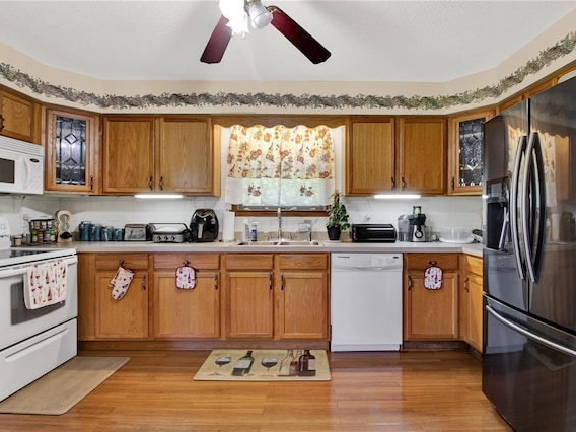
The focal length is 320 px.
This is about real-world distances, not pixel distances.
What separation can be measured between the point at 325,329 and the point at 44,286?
213cm

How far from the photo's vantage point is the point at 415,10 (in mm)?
1978

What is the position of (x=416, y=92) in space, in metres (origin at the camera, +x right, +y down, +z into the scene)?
(1.22, -1.16, 2.97)

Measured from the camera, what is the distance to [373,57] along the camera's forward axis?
2.54 m

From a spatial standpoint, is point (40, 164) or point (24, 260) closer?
point (24, 260)

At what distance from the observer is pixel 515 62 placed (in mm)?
2458

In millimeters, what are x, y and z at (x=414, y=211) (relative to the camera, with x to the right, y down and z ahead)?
(1297, -47, 3217)

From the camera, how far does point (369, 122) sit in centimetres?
301

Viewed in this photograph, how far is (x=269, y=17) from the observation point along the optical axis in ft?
5.24

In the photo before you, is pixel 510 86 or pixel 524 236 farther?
pixel 510 86

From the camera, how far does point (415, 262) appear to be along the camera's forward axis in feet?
8.95

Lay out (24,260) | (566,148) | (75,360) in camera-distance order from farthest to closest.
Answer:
(75,360)
(24,260)
(566,148)

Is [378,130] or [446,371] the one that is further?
[378,130]

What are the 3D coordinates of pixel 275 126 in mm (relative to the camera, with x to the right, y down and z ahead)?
(-116, -866, 3095)

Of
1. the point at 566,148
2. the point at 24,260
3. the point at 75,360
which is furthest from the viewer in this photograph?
the point at 75,360

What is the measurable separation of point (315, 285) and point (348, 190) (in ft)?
3.15

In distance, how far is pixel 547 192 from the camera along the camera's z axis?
53.8 inches

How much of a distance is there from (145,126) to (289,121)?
1350 millimetres

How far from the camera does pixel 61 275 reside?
2512 mm

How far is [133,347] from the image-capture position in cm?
287

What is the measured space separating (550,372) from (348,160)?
2.15m

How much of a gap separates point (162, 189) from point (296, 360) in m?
1.95

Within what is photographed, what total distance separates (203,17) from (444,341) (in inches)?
124
